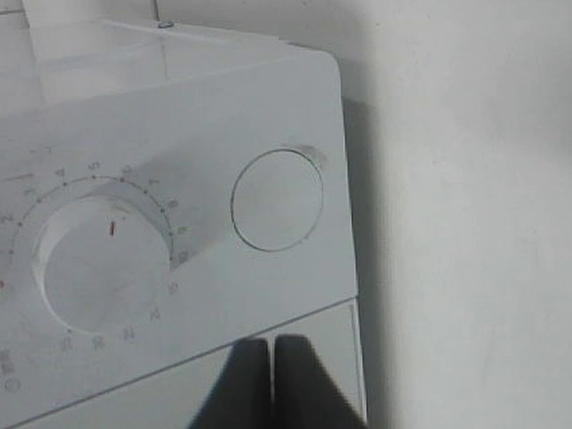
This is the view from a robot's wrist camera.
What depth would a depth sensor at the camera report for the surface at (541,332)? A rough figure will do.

Approximately 19 cm

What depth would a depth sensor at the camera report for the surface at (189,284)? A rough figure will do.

Approximately 22 cm

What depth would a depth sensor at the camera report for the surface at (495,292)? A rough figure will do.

Approximately 20 cm

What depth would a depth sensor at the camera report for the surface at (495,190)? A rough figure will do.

Approximately 20 cm

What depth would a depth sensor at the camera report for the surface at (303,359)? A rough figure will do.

Approximately 11 cm

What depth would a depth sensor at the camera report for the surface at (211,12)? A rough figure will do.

Approximately 35 cm

